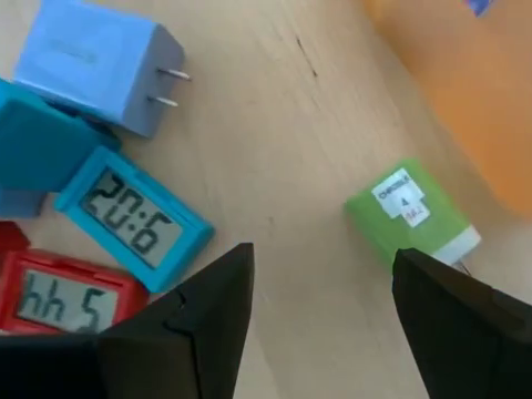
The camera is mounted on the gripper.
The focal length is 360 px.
If the blue plug adapter at (100,60) were pushed directly toward the centre of the photo, which way would it move in the image, right or left?
Right.

Which way should I slide the crop box to centre the teal clock at (133,228), right or left?
Left.

Starting at the blue plug adapter at (100,60) in the picture, which direction, right or left, leads horizontally to the teal block at (6,137)?
Left.

Suppose a camera move to centre the red clock at (67,293) is too small. Which side of centre will the red clock at (67,293) still be on, left or right?
Left.

Scanning the picture right to left like Arabic text, which would you reach first, the teal clock at (133,228) or the teal block at (6,137)?
The teal clock.

